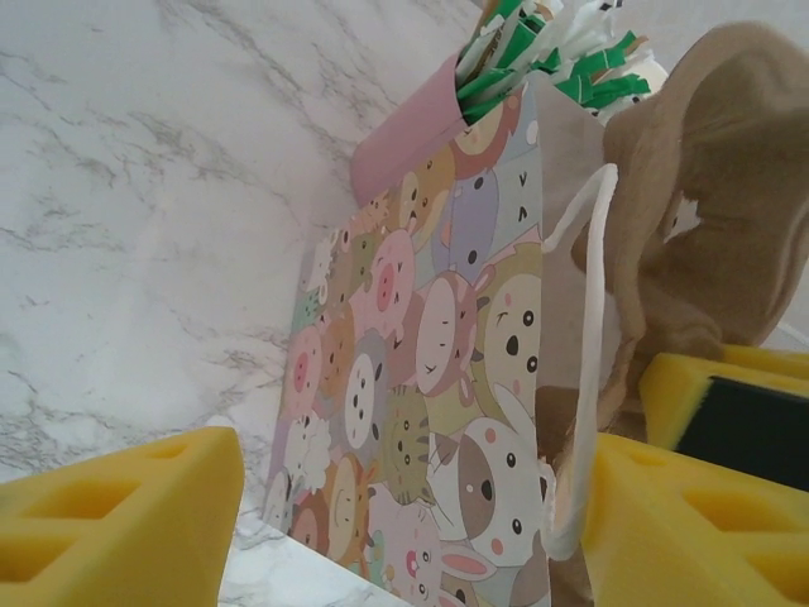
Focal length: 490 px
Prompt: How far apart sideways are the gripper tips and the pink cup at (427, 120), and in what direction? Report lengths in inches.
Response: Right: 0.4 in

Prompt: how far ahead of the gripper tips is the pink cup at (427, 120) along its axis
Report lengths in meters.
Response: 0.304 m

